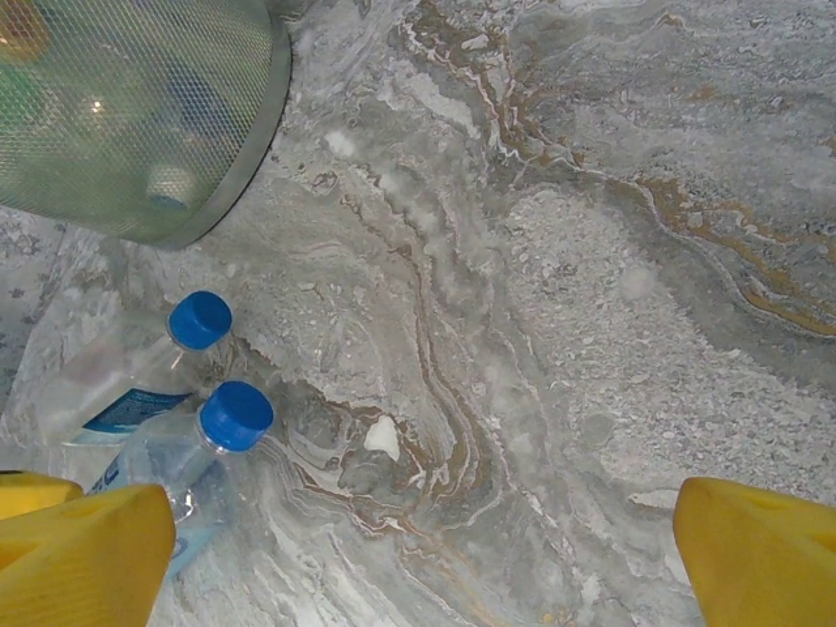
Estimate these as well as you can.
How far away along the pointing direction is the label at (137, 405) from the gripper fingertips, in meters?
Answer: 0.185
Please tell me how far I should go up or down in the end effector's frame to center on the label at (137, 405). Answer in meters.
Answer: down by 0.109
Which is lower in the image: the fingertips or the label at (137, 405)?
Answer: The fingertips.
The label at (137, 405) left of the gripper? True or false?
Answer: True.
